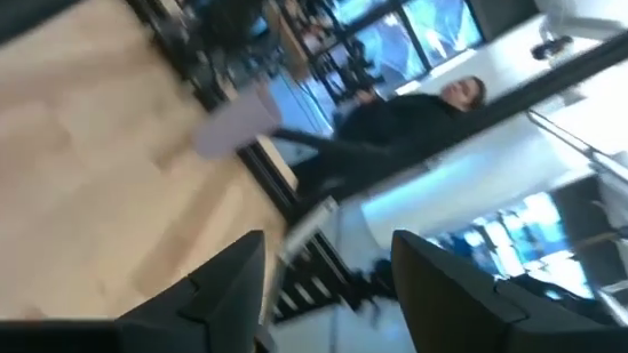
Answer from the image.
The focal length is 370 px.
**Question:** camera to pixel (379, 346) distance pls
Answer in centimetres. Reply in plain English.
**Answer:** Measured from the camera, pixel (379, 346) is 314.5 cm away.

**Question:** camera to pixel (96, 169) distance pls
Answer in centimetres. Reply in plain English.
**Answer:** Measured from the camera, pixel (96, 169) is 37.9 cm away.

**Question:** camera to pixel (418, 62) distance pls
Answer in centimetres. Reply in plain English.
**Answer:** Measured from the camera, pixel (418, 62) is 418.9 cm away.

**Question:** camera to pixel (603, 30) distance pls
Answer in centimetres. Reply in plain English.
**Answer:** Measured from the camera, pixel (603, 30) is 338.3 cm away.

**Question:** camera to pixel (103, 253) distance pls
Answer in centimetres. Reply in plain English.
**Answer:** Measured from the camera, pixel (103, 253) is 34.0 cm away.

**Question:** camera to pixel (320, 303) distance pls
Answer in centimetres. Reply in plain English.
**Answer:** Measured from the camera, pixel (320, 303) is 80.6 cm away.

